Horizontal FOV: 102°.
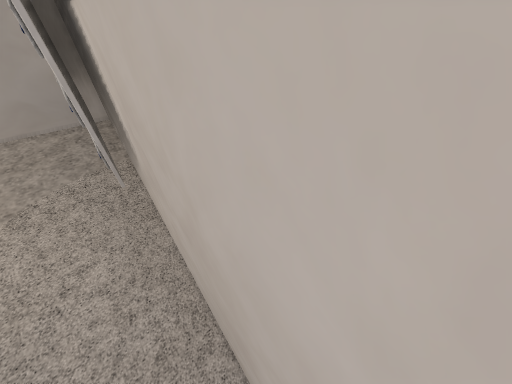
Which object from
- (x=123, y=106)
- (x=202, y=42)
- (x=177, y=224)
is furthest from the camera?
(x=177, y=224)

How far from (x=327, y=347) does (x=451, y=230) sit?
17.7cm

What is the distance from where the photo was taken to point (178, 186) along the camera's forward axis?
49.3 cm

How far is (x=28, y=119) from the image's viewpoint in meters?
2.12

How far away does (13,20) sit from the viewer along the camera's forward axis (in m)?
1.62

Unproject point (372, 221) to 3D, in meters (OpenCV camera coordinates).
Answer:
(0.055, 0.014, 0.098)

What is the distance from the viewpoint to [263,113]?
13.0 cm

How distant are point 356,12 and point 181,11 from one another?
14.9cm

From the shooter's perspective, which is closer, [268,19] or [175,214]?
[268,19]

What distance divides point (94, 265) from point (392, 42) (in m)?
2.15

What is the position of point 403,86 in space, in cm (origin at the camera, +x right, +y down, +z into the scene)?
(4.8, -3.4, 6.7)

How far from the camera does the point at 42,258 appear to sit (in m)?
1.61

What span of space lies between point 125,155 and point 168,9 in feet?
8.32

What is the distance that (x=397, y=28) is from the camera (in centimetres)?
6.3

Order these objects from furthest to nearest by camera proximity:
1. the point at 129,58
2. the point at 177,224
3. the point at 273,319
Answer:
the point at 177,224 → the point at 129,58 → the point at 273,319

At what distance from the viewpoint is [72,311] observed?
1.46 meters

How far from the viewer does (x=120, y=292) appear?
1569 millimetres

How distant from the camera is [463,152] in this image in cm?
6.2

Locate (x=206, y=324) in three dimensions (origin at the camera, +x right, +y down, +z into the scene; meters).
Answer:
(-0.367, 0.982, 1.546)

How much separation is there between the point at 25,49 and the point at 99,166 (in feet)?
3.53

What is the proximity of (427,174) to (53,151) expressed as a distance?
304.7cm

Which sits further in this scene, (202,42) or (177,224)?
(177,224)

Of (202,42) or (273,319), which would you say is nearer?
(202,42)
